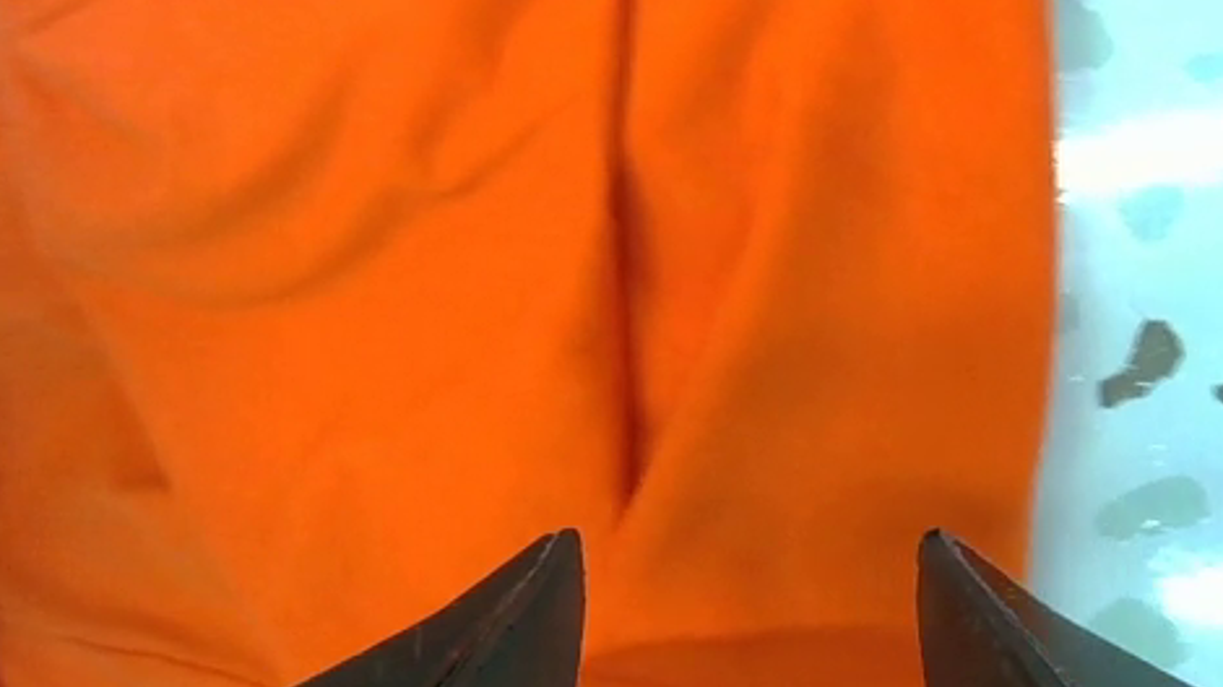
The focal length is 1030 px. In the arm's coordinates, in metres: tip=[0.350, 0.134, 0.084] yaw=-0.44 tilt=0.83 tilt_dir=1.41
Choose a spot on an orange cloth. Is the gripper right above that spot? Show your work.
Orange cloth: pixel (420, 186)
Where the gripper would land: (834, 503)
Offset right in the picture ≈ -0.086 m
Offset up in the picture ≈ 0.065 m
Picture right, in the arm's axes = (cos(yaw), sin(yaw)) = (cos(-0.44), sin(-0.44)) = (0.905, -0.426)
Picture up, in the arm's axes = (-sin(yaw), cos(yaw)) = (0.426, 0.905)
Move = offset right * picture right + offset up * picture up = -0.086 * (0.905, -0.426) + 0.065 * (0.426, 0.905) = (-0.050, 0.095) m
Goal = tip + move = (0.350, 0.134) + (-0.050, 0.095) = (0.300, 0.229) m
Distance to move = sqrt((-0.050)^2 + 0.095^2) = 0.107 m
Lined up (within 0.02 m)? 0.107 >= 0.02, so no
